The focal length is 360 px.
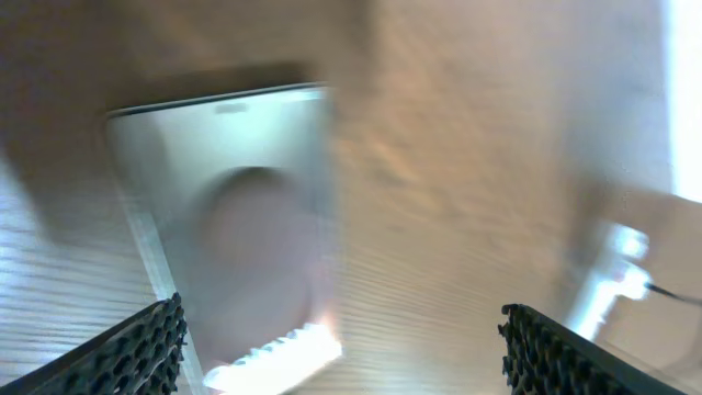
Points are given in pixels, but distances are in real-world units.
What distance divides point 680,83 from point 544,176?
1.291 ft

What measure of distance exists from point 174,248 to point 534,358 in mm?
129

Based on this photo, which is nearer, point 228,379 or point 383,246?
point 228,379

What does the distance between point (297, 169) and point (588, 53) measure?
29.6 cm

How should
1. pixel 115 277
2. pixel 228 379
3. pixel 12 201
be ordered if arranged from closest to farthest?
pixel 12 201 → pixel 115 277 → pixel 228 379

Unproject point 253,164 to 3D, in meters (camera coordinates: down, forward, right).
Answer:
(-0.014, 0.149, -0.042)

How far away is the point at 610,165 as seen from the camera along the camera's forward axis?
450mm

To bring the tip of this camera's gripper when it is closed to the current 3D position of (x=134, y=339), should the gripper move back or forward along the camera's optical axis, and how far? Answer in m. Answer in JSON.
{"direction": "back", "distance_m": 0.022}

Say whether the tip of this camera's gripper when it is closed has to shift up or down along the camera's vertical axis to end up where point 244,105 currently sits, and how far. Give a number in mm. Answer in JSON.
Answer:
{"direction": "up", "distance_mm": 70}

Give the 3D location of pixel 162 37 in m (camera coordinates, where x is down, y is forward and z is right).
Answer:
(-0.053, 0.116, -0.063)

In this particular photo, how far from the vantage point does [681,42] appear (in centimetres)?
46.1

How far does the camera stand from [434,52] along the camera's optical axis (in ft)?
0.635

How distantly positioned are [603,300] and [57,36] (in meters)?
0.721

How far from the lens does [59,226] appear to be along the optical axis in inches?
4.55

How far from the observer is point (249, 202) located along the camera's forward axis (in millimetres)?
154

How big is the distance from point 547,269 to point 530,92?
0.836 feet

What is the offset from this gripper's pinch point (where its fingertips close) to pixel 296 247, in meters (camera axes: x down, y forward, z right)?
(-0.009, 0.083, -0.028)

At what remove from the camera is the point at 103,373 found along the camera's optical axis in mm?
63

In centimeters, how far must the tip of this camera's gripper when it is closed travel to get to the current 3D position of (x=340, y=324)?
13.4

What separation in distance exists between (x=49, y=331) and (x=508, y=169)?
29.3 centimetres

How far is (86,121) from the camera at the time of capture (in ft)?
0.363

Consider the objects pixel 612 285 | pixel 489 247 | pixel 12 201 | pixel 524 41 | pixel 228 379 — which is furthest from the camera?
pixel 612 285

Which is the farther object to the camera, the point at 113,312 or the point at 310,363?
the point at 310,363

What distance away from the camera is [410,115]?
0.199m

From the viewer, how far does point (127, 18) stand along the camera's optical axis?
10.9 cm

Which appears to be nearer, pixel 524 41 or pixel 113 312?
pixel 113 312

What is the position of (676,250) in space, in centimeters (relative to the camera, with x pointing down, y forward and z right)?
(13.1, 88.0, 80.4)
